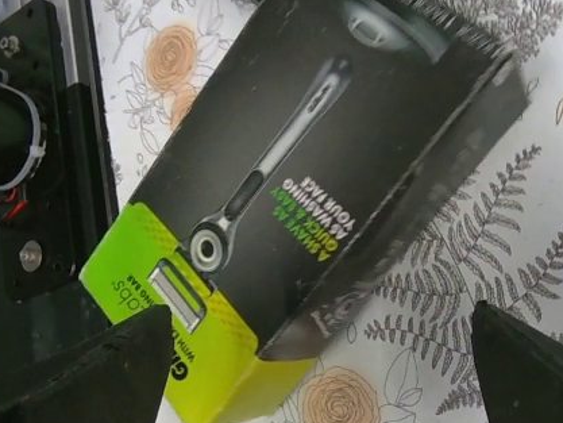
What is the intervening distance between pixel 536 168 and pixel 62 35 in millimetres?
316

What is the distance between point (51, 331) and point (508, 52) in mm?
304

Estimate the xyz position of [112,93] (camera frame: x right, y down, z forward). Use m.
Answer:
(-0.102, -0.071, 0.338)

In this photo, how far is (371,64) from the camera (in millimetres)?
192

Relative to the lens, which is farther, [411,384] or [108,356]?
[411,384]

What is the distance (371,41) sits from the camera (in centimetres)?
19.1

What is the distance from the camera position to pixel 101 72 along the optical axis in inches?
13.62

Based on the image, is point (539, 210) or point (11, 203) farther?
point (11, 203)

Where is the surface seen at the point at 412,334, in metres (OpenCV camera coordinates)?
(0.056, 0.052, 0.219)

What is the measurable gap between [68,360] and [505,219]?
16.8 centimetres

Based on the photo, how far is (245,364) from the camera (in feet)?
0.660

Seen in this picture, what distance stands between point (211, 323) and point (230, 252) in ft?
0.097

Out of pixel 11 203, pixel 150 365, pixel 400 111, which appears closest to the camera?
pixel 150 365

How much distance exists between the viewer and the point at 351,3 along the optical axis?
19.6 centimetres

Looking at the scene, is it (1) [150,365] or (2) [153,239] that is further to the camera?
(2) [153,239]

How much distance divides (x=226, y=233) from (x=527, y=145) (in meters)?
0.125

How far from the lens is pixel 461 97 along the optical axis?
174mm

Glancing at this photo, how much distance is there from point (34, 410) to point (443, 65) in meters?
0.157

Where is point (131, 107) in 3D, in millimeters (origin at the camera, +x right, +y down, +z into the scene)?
(-88, -61, 327)

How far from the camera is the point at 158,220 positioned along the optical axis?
0.768ft

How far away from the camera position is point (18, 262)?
35.6cm

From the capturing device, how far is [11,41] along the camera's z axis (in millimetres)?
390

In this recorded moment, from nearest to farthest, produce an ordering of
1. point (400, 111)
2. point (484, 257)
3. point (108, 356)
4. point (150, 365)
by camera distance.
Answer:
point (108, 356) → point (150, 365) → point (400, 111) → point (484, 257)
